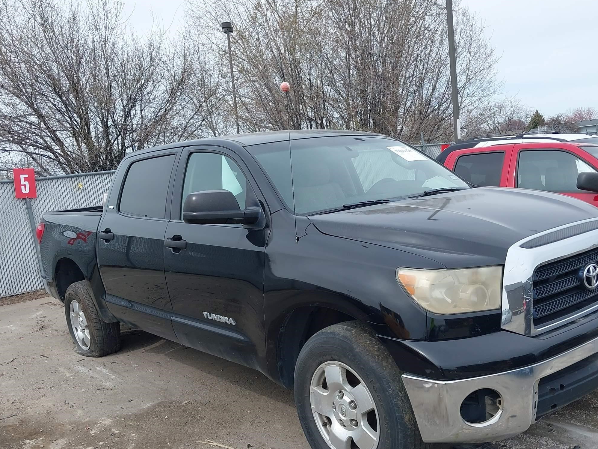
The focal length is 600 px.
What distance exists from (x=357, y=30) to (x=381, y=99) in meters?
2.12

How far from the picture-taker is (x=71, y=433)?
4.18 meters

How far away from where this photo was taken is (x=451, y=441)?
269 centimetres

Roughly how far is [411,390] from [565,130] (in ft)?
92.6

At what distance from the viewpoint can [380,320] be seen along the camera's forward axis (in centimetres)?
283

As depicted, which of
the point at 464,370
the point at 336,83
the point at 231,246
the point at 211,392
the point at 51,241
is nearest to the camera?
the point at 464,370

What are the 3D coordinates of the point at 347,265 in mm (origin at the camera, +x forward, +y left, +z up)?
(2995, -240, -202)

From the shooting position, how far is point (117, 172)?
530cm

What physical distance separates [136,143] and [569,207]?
1411cm

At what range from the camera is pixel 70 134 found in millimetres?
15021

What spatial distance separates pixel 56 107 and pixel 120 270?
11256mm

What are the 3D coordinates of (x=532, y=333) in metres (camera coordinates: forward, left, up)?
(2.75, -1.07, -0.50)

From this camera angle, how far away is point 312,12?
17.7 metres

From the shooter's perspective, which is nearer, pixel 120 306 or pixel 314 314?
pixel 314 314

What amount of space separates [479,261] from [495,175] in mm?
4109

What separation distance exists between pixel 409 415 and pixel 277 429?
56.1 inches

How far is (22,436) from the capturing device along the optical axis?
4.21m

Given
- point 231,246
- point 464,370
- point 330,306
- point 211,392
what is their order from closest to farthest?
point 464,370 < point 330,306 < point 231,246 < point 211,392

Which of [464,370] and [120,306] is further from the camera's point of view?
[120,306]

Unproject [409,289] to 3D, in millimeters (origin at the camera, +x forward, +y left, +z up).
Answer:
(2762, -507, -299)

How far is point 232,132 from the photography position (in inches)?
757

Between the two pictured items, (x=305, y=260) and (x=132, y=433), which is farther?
(x=132, y=433)

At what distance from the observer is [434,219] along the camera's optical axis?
3.13 m
